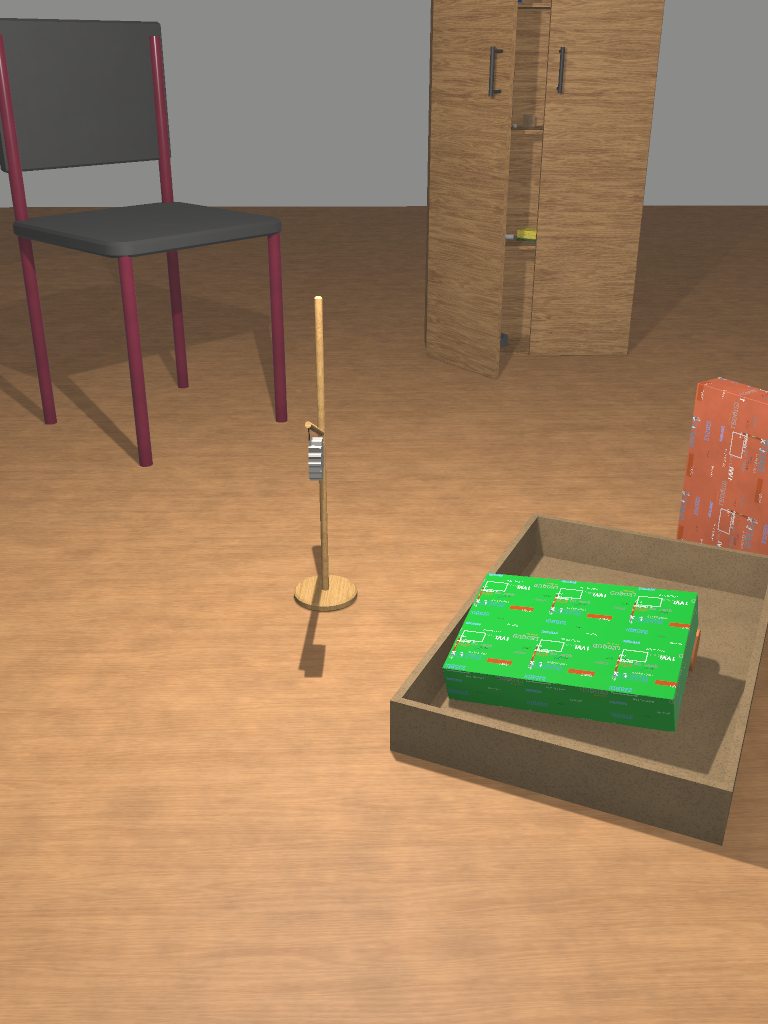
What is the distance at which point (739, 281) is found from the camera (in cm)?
381.2

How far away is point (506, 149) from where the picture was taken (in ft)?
7.962

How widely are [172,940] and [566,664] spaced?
0.574 m

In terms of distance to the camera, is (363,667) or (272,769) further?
(363,667)

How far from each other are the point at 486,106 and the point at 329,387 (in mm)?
784

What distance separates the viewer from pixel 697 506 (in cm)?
169.7

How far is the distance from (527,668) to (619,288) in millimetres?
1784

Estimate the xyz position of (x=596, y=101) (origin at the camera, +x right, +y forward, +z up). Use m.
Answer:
(0.547, 2.596, 1.057)

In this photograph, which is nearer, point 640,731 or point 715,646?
point 640,731

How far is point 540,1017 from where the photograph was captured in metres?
0.910

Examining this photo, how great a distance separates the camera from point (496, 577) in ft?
4.769

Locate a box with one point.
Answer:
[576,650]

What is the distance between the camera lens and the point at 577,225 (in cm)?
272.4

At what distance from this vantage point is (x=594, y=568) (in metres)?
1.692

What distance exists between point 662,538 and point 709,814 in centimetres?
61.5

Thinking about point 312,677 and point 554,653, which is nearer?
point 554,653

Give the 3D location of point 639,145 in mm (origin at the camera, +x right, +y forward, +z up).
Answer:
(670, 2644, 962)

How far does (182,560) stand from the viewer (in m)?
1.722
